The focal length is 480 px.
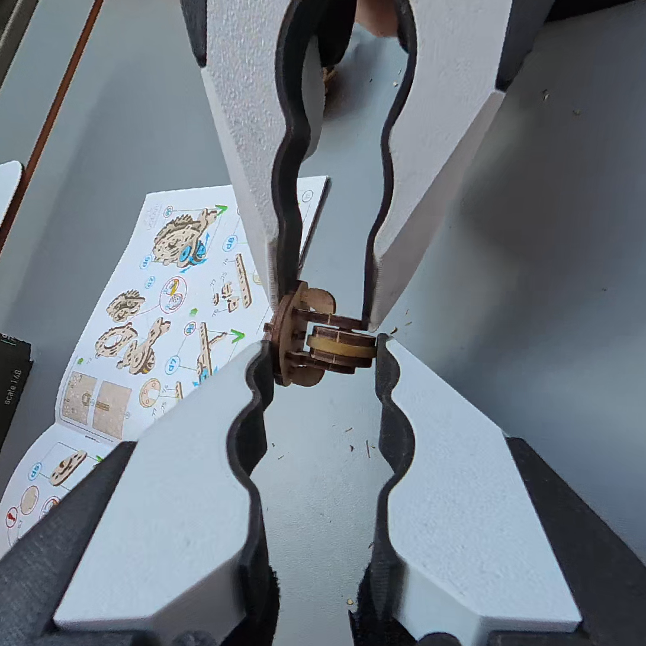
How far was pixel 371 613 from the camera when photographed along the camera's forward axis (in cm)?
14.3

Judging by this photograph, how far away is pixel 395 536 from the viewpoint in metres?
0.070

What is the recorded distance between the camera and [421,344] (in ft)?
0.576

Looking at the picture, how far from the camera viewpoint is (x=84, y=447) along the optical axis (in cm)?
24.9

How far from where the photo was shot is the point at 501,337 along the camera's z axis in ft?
0.527

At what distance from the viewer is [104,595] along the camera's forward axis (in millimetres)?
62

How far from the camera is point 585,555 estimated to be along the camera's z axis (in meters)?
0.066

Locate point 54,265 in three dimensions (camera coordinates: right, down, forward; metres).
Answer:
(-0.192, -0.037, 0.355)

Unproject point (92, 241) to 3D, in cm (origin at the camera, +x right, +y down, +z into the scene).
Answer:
(-15.7, -5.1, 33.9)

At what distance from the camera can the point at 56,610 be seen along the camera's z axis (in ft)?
0.197

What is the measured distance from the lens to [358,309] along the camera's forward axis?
197 millimetres
